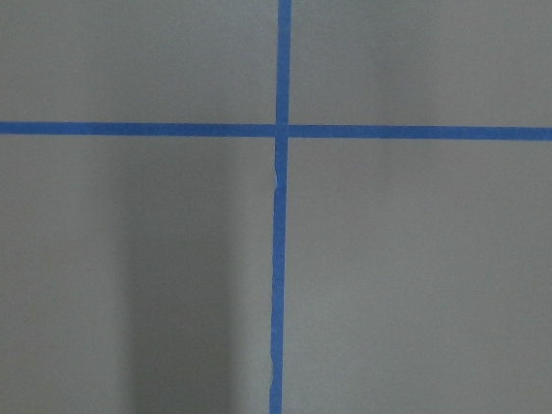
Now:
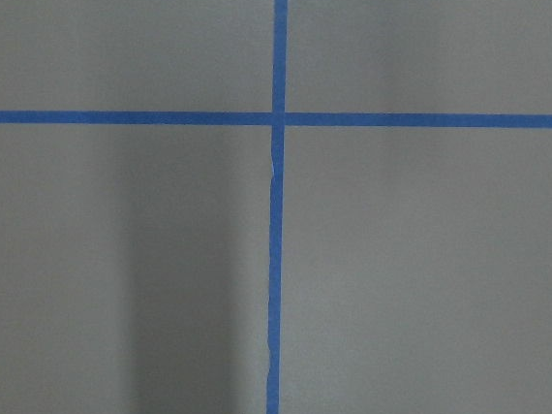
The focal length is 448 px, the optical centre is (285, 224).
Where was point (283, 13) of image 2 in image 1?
[286, 27]
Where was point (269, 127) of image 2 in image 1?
[272, 139]
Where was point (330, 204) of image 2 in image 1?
[333, 215]
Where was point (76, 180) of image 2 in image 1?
[77, 191]
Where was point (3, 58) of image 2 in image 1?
[4, 69]
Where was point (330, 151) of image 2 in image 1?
[333, 163]
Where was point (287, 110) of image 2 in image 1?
[290, 122]
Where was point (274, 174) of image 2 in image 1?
[277, 185]
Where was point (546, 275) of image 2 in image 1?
[545, 285]
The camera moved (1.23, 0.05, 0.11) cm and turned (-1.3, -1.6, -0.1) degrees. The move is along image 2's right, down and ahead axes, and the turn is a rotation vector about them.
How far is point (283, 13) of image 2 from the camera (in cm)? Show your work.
In image 1: (286, 27)
Lens distortion: small
Corrected for the turn = (286, 27) rotated by (1.3, 1.6, 0.1) degrees = (299, 15)
Shift in x = 299 - 283 = 16 px
Pixels from centre = 299 - 285 = 14 px
Depth = (focal length × move right - pixels from centre × move ahead) / shift = (448 × 1.23 - 14 × 0.11) / 16 = (551.04 - 1.54) / 16 = 549.5 / 16 = 34.3 cm
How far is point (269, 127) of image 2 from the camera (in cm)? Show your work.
In image 1: (272, 139)
Lens distortion: small
Corrected for the turn = (272, 139) rotated by (1.3, 1.6, 0.1) degrees = (285, 128)
Shift in x = 285 - 269 = 16 px
Pixels from centre = 285 - 285 = 0 px
Depth = (focal length × move right - pixels from centre × move ahead) / shift = (448 × 1.23 - 0 × 0.11) / 16 = (551.04 - 0) / 16 = 551.04 / 16 = 34.4 cm
